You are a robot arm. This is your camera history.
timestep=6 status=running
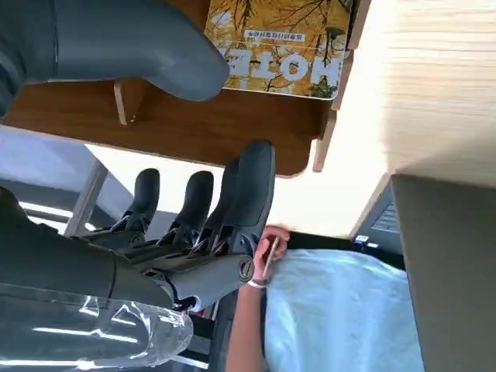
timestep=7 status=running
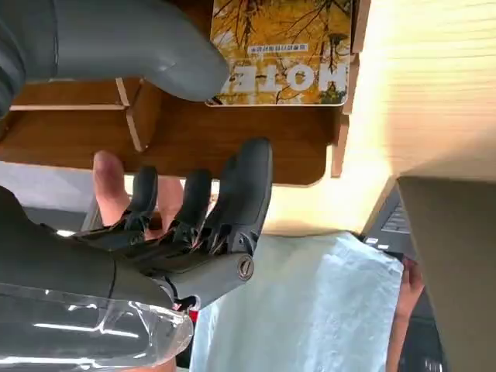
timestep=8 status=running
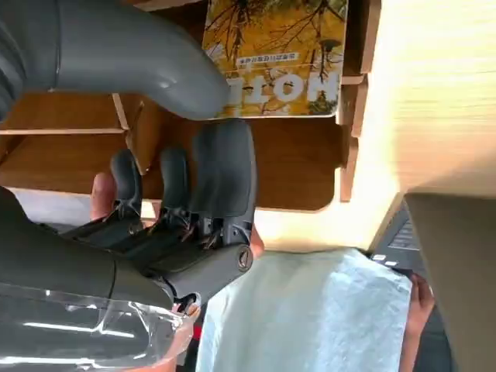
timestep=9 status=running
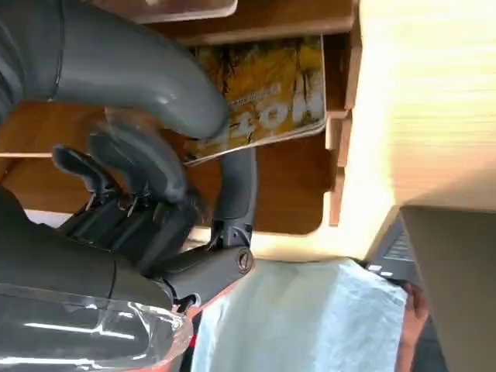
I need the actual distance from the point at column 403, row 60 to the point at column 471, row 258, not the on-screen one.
19.9 cm

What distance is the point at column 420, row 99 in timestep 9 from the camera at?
25.3 cm

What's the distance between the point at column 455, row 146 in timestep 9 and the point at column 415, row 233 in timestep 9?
9.9 cm

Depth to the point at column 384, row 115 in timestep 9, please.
27.1 cm

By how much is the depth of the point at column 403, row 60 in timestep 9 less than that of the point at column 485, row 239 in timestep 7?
8.4 cm

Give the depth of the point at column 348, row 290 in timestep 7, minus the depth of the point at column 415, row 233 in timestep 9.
23.3 cm

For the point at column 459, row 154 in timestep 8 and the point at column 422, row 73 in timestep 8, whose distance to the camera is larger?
the point at column 459, row 154 in timestep 8

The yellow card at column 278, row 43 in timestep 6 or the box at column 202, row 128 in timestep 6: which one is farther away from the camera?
the box

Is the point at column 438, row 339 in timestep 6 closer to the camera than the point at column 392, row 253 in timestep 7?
yes

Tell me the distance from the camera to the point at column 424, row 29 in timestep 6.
22.9 cm

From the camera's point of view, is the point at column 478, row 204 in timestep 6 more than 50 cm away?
no

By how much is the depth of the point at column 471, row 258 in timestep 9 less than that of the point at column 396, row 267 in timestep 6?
28.3 cm

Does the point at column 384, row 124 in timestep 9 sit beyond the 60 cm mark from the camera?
no

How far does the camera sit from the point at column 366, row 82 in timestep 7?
27.6 cm

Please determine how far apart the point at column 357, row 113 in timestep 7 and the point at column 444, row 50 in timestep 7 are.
8.3 cm

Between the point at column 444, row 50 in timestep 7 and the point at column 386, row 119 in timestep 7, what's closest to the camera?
the point at column 444, row 50 in timestep 7

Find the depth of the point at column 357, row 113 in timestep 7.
31.1 cm

